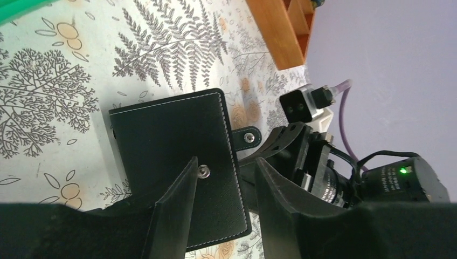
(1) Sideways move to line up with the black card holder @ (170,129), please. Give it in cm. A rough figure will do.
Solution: Left by 4 cm
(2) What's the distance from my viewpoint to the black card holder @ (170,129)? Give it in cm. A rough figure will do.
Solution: About 15 cm
